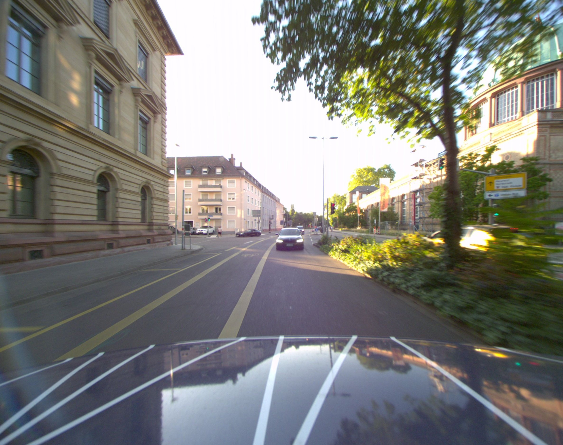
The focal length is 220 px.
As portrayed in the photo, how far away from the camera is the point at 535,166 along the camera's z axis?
17233 mm

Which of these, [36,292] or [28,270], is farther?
[28,270]

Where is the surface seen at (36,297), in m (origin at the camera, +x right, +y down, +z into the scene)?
(-6.06, 1.85, 5.31)

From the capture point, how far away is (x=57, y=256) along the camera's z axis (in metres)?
8.29

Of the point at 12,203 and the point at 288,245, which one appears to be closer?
the point at 12,203

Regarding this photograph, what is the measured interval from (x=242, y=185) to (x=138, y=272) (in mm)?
35016

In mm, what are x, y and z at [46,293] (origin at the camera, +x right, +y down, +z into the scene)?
(-6129, 1857, 5602)

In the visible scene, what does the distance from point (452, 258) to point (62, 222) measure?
42.8 ft

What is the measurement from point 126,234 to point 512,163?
2802cm

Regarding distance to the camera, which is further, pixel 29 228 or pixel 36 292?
pixel 29 228

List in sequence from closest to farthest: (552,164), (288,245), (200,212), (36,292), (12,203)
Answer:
(36,292), (12,203), (288,245), (552,164), (200,212)

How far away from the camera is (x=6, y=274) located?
666cm

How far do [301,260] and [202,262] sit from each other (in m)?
5.00

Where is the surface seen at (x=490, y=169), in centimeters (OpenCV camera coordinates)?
(1729, -435, 1790)

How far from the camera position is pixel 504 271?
3552 mm

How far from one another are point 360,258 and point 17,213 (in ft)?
42.2

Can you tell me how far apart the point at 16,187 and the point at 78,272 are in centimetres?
390

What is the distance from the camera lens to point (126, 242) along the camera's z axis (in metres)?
12.2

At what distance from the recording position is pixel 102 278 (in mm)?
7347

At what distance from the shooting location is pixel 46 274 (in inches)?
293

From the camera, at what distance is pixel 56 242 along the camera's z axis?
8.26 m

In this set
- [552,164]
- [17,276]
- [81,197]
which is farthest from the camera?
[552,164]

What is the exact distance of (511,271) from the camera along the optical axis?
352 centimetres
